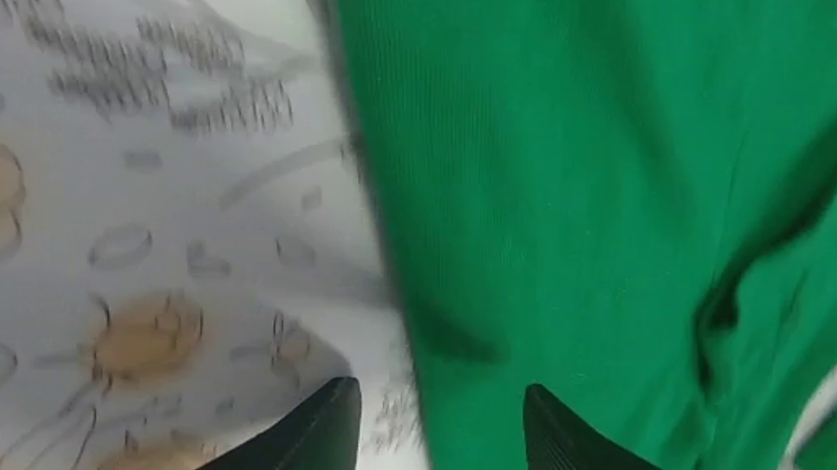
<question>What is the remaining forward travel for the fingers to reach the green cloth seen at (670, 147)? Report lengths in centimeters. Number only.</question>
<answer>5.6</answer>
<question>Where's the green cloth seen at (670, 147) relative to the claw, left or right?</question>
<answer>right</answer>
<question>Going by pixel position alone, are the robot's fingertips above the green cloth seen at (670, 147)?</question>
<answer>no</answer>
